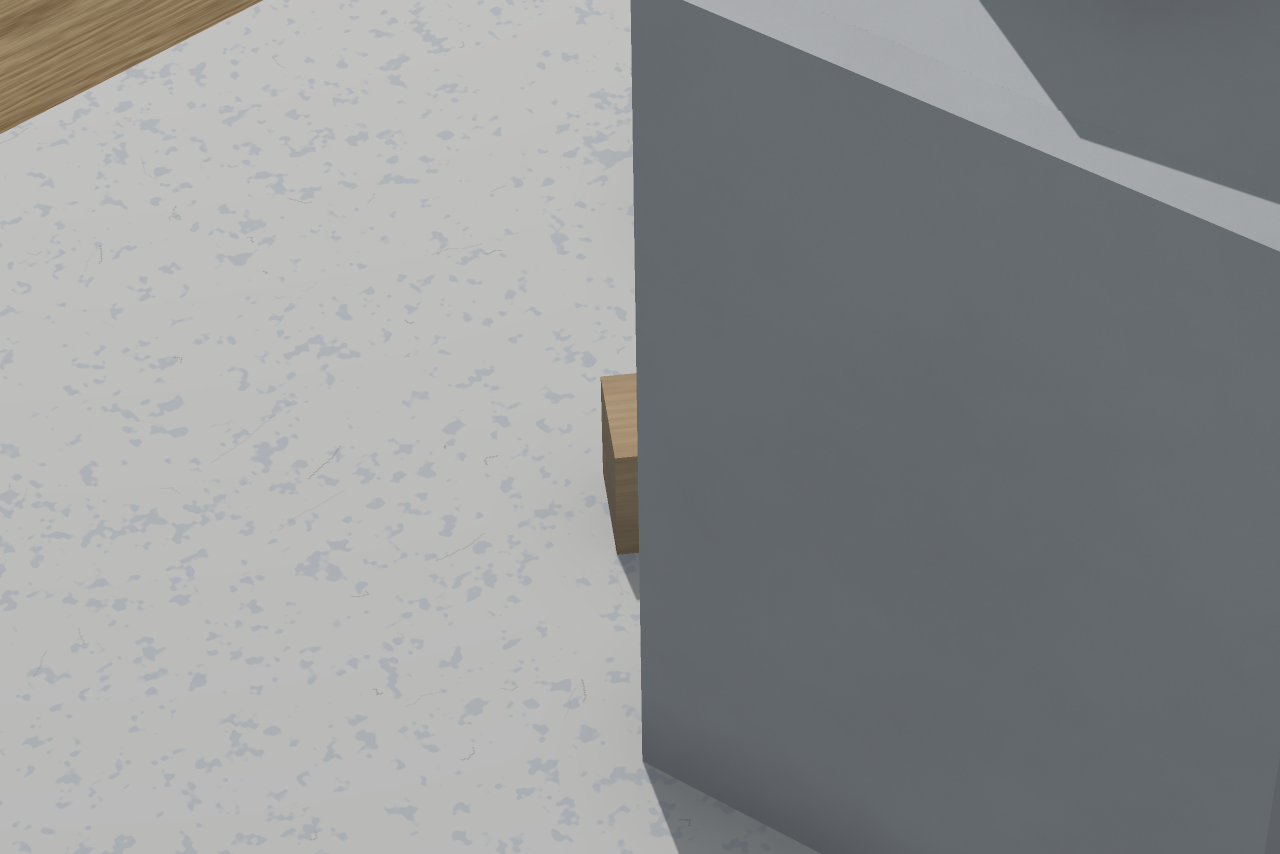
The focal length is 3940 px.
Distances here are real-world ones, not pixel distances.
The Euclidean distance from the spot at pixel column 1197, row 745 to the spot at pixel column 717, row 526 measures 15.8 centimeters.
The Euclidean distance from the spot at pixel column 466, row 510 to the spot at pixel column 1227, row 46 measures 40.2 centimeters.
The Euclidean distance from the spot at pixel column 1185, row 634 to the spot at pixel column 1027, row 133 measures 15.6 centimeters.
The camera sees the spot at pixel column 466, row 510 at a depth of 132.2 centimeters.
